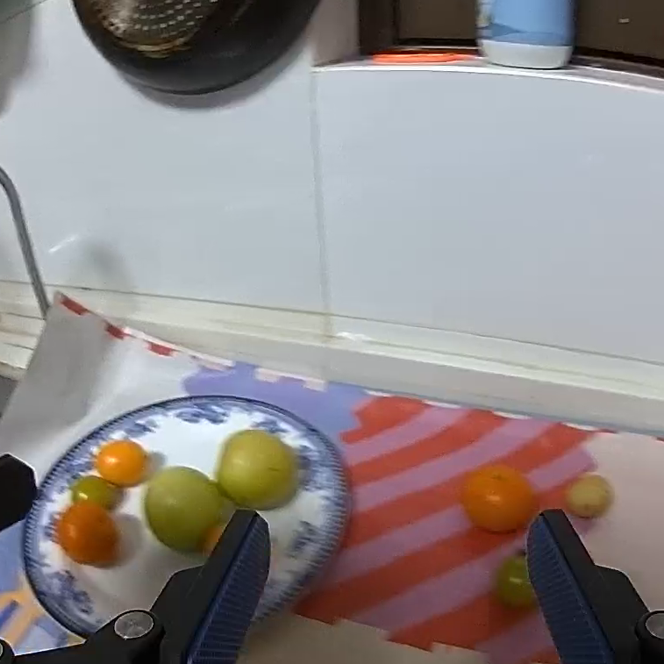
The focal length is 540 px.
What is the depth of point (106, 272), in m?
0.466
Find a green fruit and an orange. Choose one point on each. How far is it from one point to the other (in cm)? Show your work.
Green fruit: at (256, 473), depth ≈ 30.6 cm
Orange: at (500, 500), depth ≈ 30.2 cm
Gap across the image ≈ 14.3 cm
Depth gap = 30.6 − 30.2 = 0.4 cm
Distance = √(gap across the image² + depth gap²) = √(14.3² + 0.4²) = 14.3 cm
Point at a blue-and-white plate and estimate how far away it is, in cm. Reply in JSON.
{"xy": [182, 433], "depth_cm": 38.2}
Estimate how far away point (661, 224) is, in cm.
30.3
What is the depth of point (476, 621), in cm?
26.4
